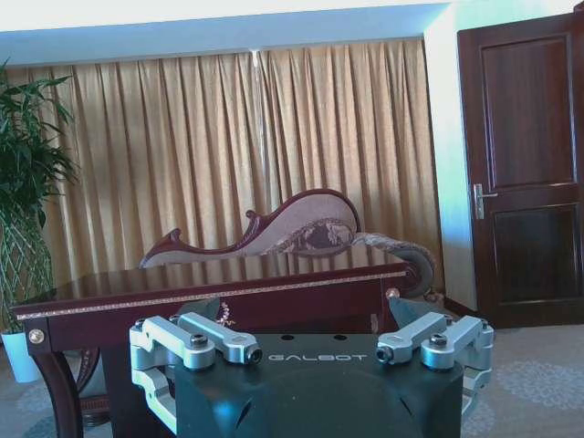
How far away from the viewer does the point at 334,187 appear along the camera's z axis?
3.313 m

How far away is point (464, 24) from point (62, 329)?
284.3 cm

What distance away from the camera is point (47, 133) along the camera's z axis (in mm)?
3025

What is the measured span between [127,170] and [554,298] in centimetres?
345.2

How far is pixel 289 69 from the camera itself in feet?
10.605

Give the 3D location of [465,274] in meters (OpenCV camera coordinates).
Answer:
(1.314, 0.390, 2.632)

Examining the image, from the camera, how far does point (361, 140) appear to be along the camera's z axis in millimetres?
3336

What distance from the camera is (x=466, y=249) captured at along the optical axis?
2576mm

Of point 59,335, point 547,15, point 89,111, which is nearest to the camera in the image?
point 59,335

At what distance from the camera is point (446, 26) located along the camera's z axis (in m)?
2.546

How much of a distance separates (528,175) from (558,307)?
912 mm

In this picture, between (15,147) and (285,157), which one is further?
(285,157)

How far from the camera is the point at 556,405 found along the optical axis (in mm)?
1588

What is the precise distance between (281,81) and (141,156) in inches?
55.73

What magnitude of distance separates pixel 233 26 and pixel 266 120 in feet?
2.775

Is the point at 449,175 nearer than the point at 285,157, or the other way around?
the point at 449,175

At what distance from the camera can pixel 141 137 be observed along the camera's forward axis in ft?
10.292

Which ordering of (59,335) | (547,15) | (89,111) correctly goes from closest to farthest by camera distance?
(59,335)
(547,15)
(89,111)

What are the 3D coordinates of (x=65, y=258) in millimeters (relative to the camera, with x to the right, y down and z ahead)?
(-1969, 328, 3131)

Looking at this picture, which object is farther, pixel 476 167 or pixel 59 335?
pixel 476 167

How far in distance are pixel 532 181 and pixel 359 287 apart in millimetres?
1966

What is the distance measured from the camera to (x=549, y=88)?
2343mm

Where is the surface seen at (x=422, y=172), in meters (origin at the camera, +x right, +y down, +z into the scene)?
(1.268, -0.462, 3.380)
